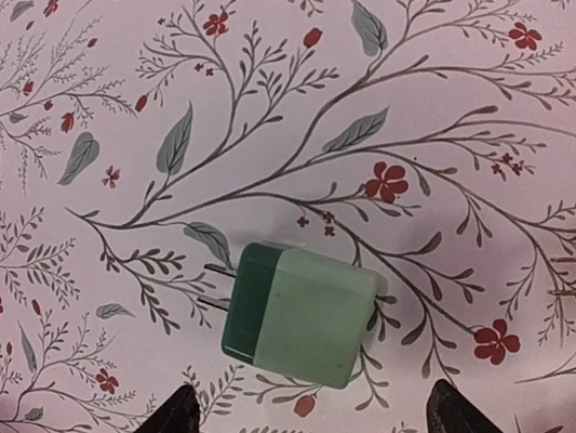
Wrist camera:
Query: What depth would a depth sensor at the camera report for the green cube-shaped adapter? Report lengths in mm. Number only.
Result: 111
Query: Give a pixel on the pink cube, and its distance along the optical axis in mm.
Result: Not found
